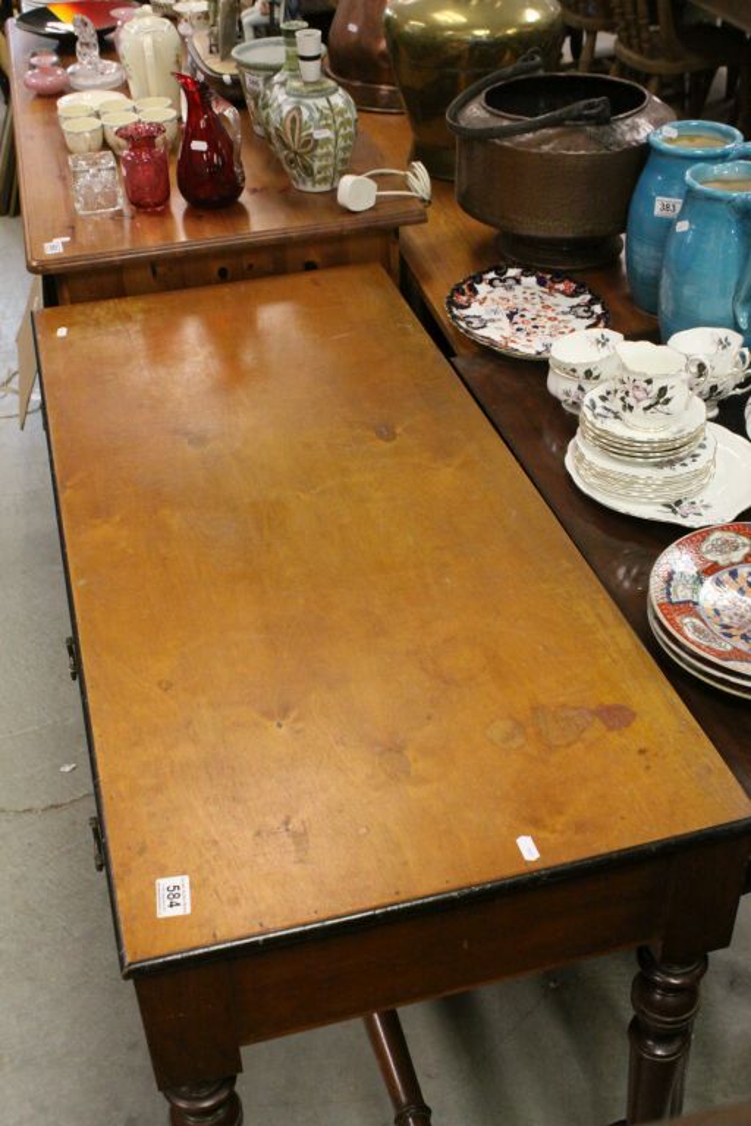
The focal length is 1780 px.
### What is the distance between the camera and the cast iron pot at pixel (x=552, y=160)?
244.2 cm or so.

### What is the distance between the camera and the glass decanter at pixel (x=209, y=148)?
259.2 cm or so.

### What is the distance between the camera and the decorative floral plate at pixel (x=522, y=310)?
246.5 cm or so.

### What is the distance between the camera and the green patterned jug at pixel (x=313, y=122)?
260.2 cm or so.

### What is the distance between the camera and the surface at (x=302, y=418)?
224.3 cm or so.

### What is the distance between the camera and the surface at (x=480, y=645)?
193.2 cm or so.

